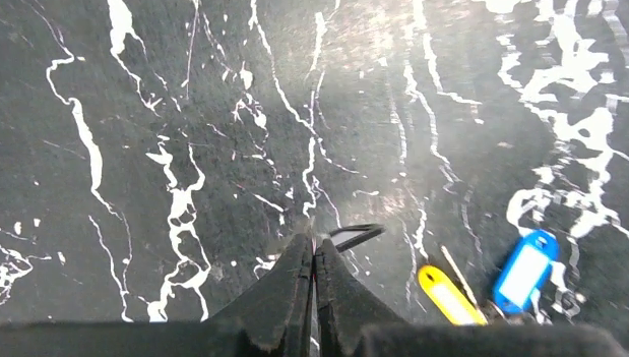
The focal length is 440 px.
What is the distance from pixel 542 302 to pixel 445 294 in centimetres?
5.9

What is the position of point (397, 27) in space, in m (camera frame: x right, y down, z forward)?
(0.041, -0.074, 0.219)

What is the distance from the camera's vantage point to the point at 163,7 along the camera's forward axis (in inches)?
8.66

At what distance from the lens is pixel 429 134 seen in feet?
0.75

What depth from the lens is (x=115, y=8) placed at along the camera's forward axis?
8.69 inches

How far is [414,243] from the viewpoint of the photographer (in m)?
0.24

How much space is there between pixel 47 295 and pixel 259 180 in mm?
144

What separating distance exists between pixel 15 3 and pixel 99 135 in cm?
7.4

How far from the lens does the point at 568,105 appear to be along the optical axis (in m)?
0.23

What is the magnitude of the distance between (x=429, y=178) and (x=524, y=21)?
0.296 ft

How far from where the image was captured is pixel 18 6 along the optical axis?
0.22 meters

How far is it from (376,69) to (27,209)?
0.20 metres

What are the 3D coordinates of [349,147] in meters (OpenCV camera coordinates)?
(0.018, -0.016, 0.232)

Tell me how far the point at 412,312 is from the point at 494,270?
0.05 m

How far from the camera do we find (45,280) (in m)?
0.25

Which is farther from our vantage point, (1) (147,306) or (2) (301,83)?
(1) (147,306)

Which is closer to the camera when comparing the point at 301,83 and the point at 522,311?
the point at 301,83

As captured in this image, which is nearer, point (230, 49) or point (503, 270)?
point (230, 49)

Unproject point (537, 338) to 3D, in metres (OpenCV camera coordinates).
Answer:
(0.017, 0.012, 0.032)

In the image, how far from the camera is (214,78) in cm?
22.7

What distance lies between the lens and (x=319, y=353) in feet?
0.14
